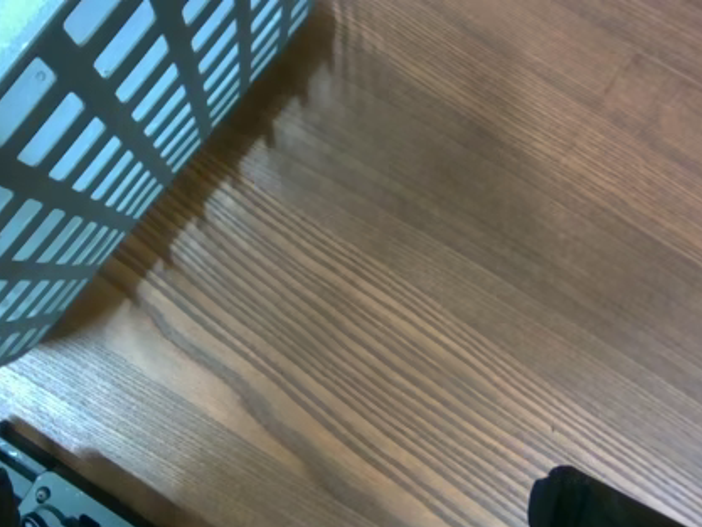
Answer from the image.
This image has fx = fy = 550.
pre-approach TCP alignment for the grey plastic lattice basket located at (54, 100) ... Left by 7 cm and up by 6 cm.
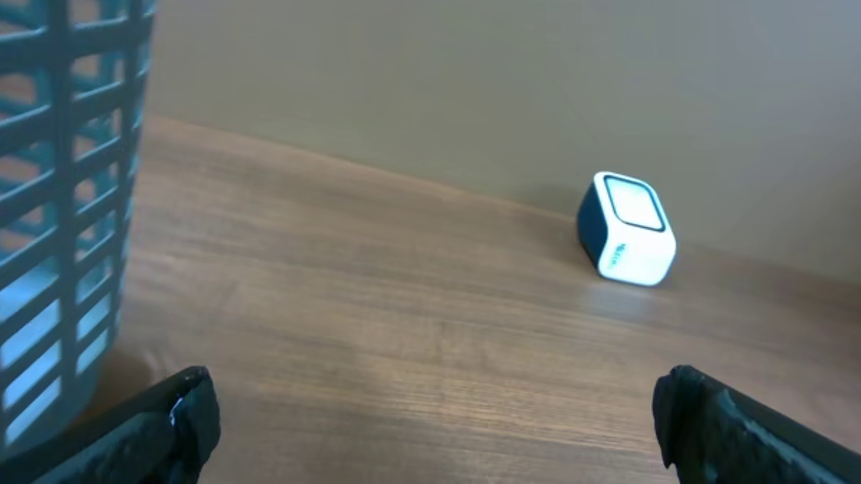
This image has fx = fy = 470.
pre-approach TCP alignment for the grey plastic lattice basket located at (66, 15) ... Left by 11 cm and up by 7 cm.
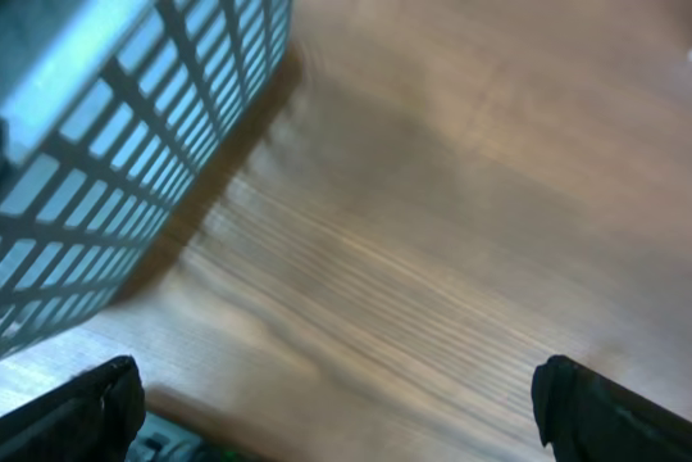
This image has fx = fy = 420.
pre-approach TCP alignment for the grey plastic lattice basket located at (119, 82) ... Left by 9 cm and up by 5 cm.
